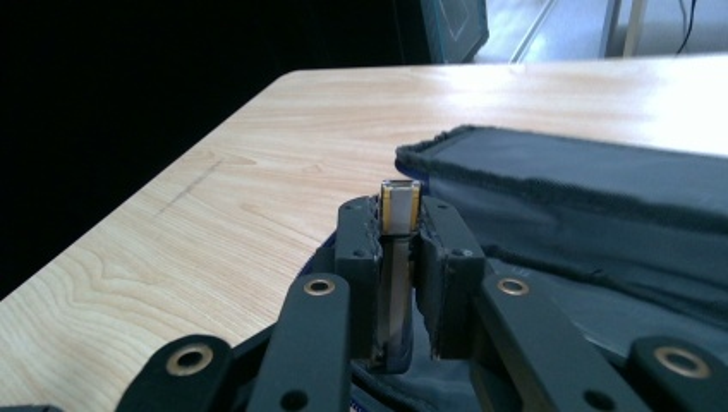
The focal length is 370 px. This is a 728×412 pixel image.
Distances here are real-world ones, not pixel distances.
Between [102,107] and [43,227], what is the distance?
27.5 centimetres

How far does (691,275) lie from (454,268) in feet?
0.451

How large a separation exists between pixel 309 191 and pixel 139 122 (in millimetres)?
770

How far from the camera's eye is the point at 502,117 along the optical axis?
30.6 centimetres

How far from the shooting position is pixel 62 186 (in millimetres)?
767

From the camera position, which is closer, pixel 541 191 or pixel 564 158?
pixel 541 191

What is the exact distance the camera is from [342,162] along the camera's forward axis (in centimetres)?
32.7

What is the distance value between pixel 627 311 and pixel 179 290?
0.888 feet

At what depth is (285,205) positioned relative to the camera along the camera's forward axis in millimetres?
306

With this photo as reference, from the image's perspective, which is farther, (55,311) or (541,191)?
(55,311)

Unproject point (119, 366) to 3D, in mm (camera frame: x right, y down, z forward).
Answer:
(-154, 102, 234)

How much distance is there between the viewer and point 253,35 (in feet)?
3.714

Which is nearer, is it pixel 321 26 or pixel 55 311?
pixel 55 311

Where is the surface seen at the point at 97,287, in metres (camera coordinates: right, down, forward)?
(-0.216, 0.066, 0.300)

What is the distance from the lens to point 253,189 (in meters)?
0.338

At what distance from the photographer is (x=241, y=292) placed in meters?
0.249

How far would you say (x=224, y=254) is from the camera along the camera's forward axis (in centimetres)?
28.3
